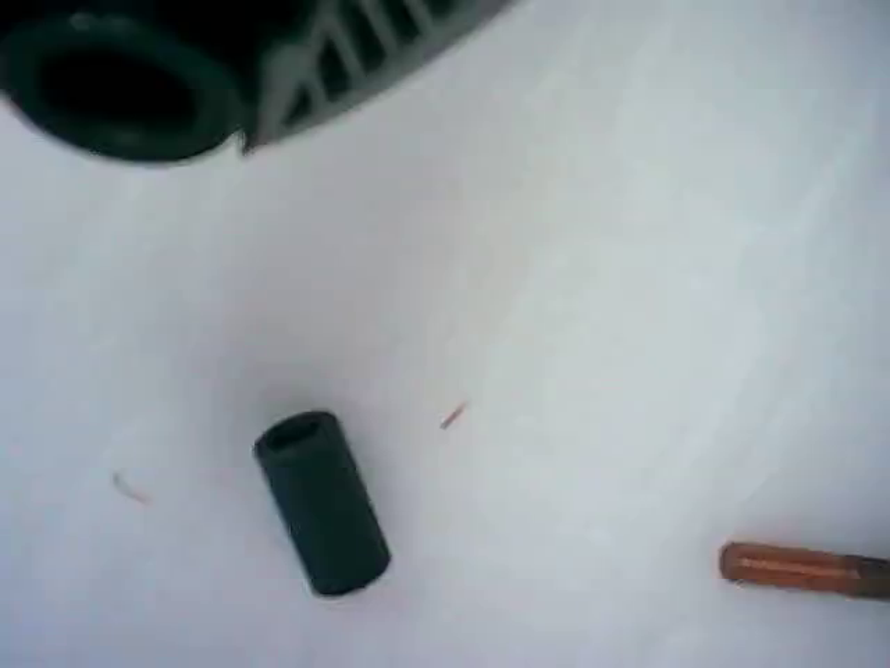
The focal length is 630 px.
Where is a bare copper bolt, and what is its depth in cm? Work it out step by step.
Position in the image: (746, 562)
Edge pixels: (803, 589), (808, 550)
Apparent size = √((808 − 803)² + (589 − 550)²) = 39 px
True size ≈ 1.5 cm
Depth = focal length × true size / apparent size = 630 × 1.5 / 39 = 24.2 cm
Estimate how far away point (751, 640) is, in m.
0.245
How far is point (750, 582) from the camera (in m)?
0.247
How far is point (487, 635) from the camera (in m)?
0.255
